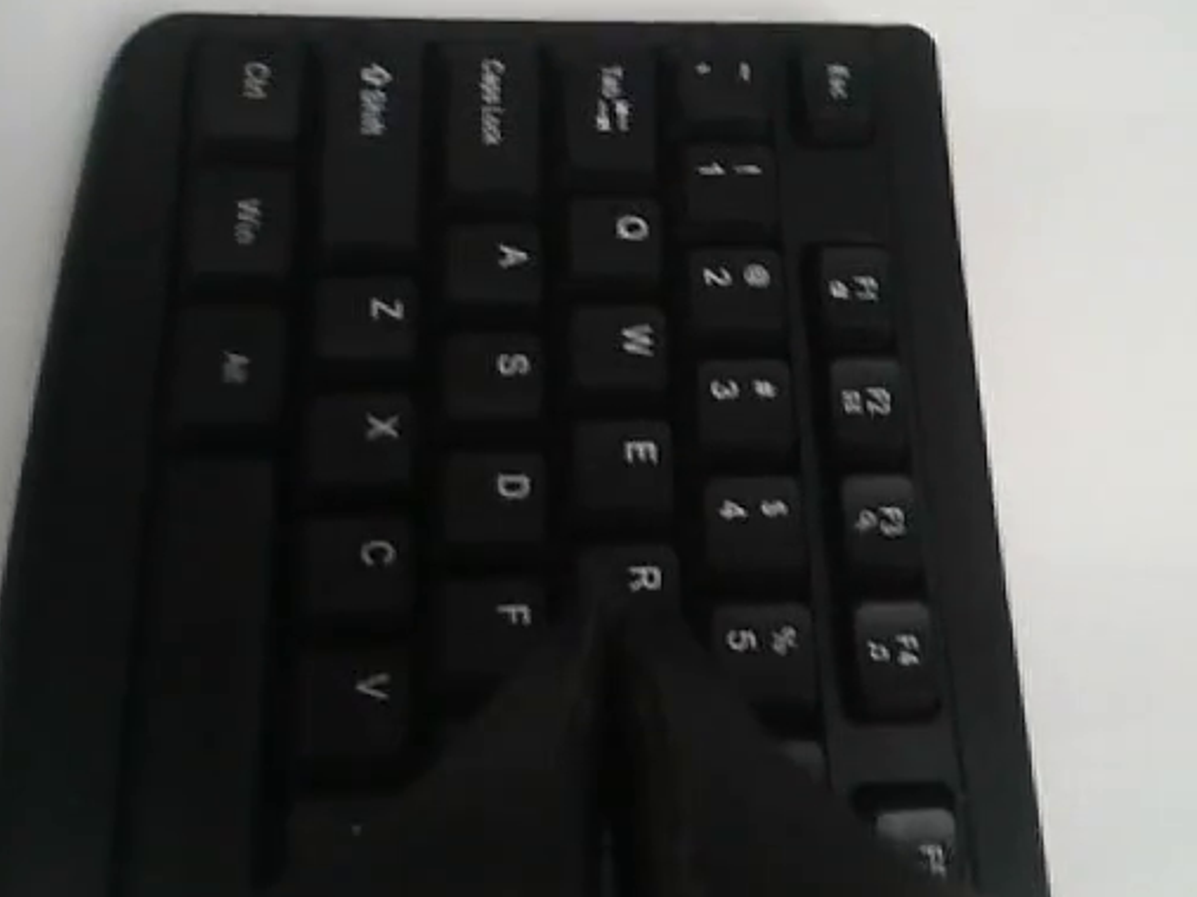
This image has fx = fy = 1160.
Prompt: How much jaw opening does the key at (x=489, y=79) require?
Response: About 1.5 cm across.

